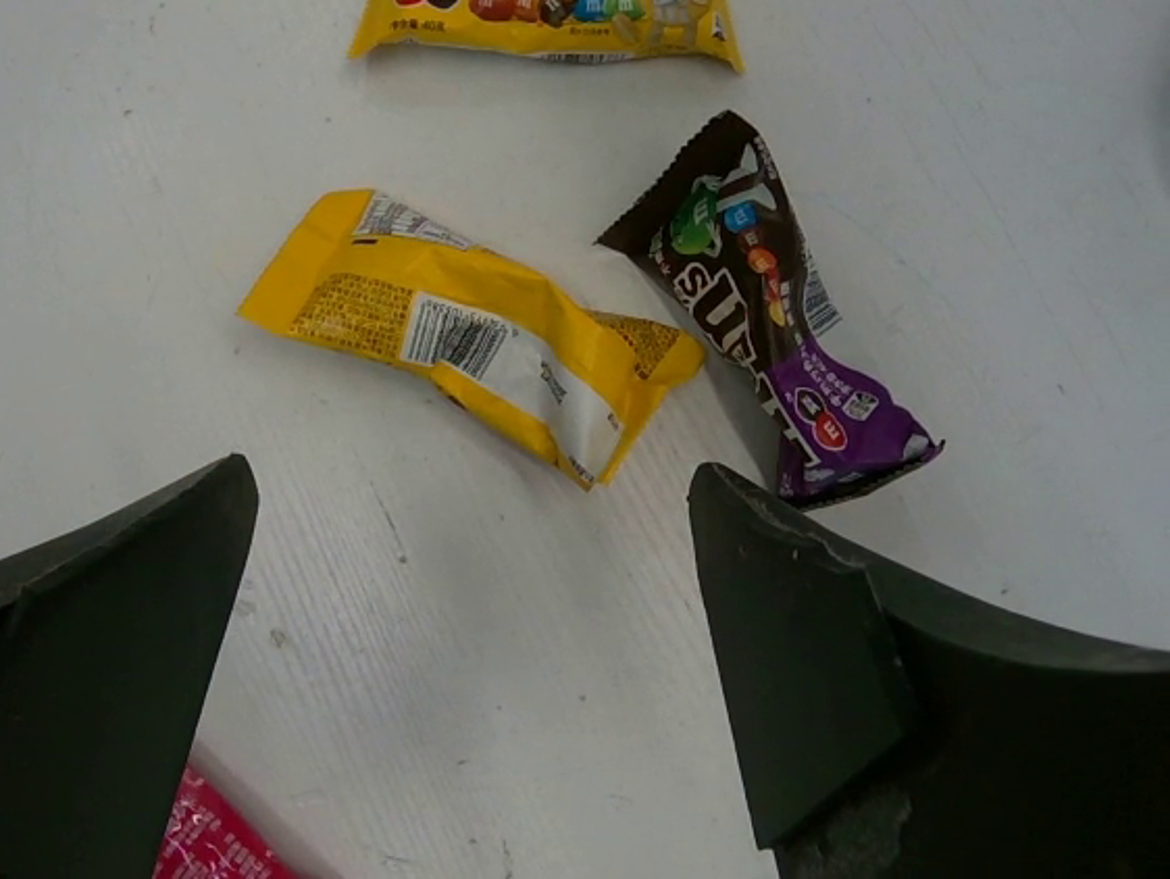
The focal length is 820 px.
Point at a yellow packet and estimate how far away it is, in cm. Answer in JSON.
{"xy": [367, 280], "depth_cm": 24.6}
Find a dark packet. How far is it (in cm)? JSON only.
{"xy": [715, 232], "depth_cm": 23.8}
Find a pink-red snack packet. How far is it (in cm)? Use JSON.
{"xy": [209, 842], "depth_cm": 25.0}
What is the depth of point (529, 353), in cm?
24.9
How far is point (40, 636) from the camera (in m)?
0.082
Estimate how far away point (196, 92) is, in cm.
28.7
